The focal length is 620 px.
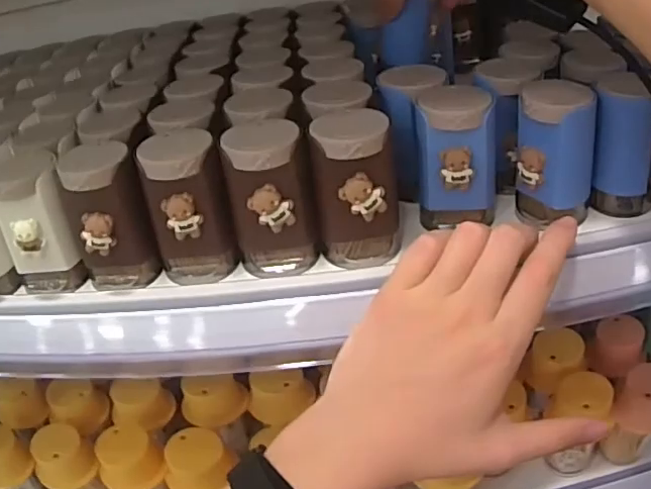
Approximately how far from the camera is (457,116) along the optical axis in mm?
329

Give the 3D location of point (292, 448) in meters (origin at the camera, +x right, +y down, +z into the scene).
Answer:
(-0.016, 0.101, 0.295)

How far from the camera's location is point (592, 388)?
1.546 ft

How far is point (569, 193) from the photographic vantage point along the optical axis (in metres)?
0.347

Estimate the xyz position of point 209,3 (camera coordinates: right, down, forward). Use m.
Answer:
(-0.120, -0.243, 0.593)

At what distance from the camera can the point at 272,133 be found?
0.327m

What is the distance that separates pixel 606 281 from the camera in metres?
0.348

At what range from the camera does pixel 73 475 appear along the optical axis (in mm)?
481

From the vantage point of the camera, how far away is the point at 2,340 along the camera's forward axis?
1.161ft

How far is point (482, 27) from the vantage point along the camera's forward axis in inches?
23.18

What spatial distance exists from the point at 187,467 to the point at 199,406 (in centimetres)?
7.5

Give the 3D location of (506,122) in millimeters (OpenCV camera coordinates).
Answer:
(111, -72, 364)

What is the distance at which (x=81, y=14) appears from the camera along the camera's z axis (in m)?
0.592
